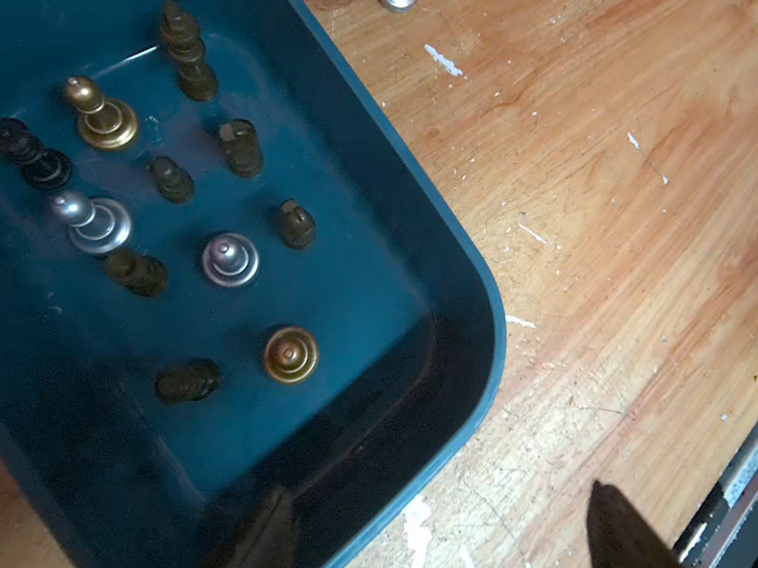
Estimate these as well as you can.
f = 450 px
How far to go forward till I'm level with the silver pawn near x=97, y=220?
12.1 centimeters.

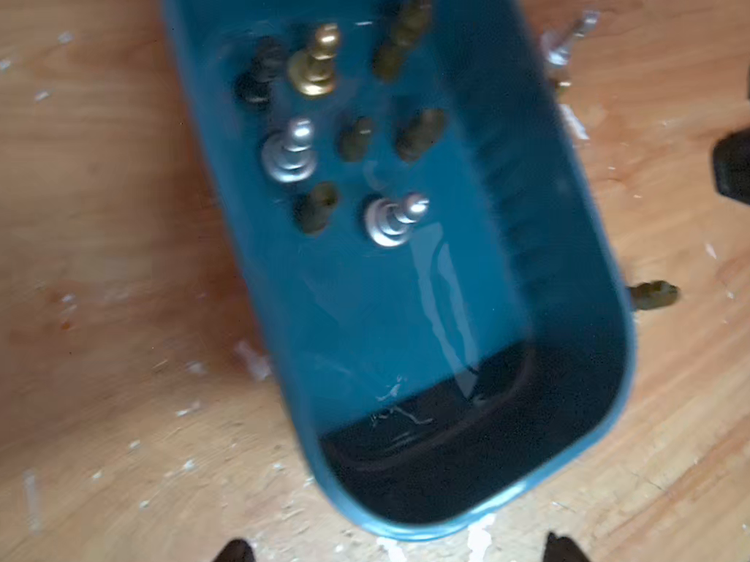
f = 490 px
How far to go forward till I'm level with the brown pawn near x=417, y=12?
20.4 centimeters.

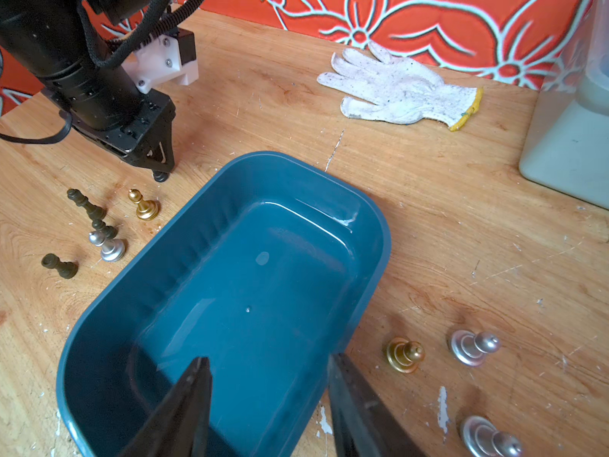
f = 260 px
How far to go forward till I'm level with the small metal fitting near x=486, y=441?
3.1 centimeters.

